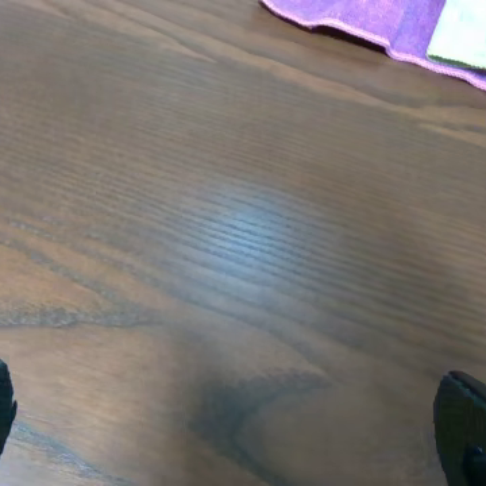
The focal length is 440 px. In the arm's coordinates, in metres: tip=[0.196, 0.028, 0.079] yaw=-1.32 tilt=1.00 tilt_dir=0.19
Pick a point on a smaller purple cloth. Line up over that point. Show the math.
Smaller purple cloth: pixel (394, 22)
Where the gripper would land: (199, 453)
Gap right in the image ≈ 0.124 m
Gap up in the image ≈ 0.270 m
Image right, in the arm's axes = (cos(yaw), sin(yaw)) = (cos(-1.32), sin(-1.32)) = (0.248, -0.969)
Image up, in the arm's axes = (-sin(yaw), cos(yaw)) = (0.969, 0.248)
Move = gap right × image right + gap up × image up = 0.124 × (0.248, -0.969) + 0.270 × (0.969, 0.248) = (0.292, -0.053) m
Target = tip + move = (0.196, 0.028) + (0.292, -0.053) = (0.488, -0.025) m
Length of the move = √(0.292² + (-0.053)²) = 0.297 m
Lined up before the move (within 0.02 m)? 0.297 ≥ 0.02, so no
